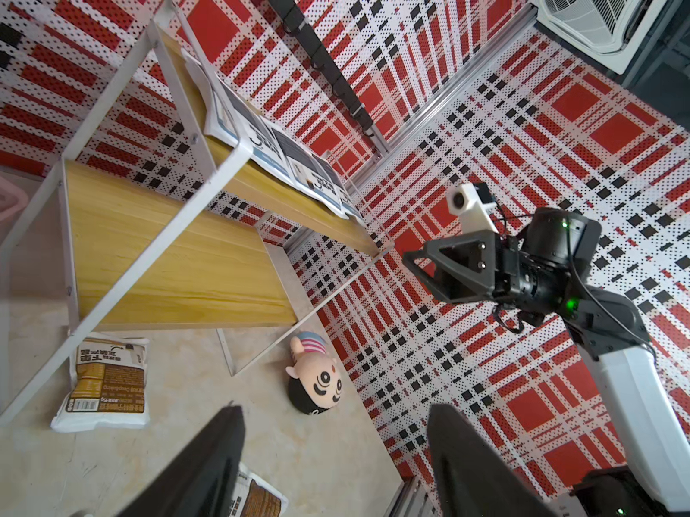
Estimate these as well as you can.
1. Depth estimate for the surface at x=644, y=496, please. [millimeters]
Approximately 373 millimetres.
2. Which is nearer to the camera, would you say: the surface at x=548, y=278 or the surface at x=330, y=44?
The surface at x=548, y=278.
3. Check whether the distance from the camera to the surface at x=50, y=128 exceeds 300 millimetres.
Yes.
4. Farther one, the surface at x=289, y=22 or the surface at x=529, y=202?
The surface at x=529, y=202.
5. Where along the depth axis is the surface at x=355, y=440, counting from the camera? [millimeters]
Approximately 673 millimetres.
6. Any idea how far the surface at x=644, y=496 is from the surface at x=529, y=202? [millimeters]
Approximately 561 millimetres.
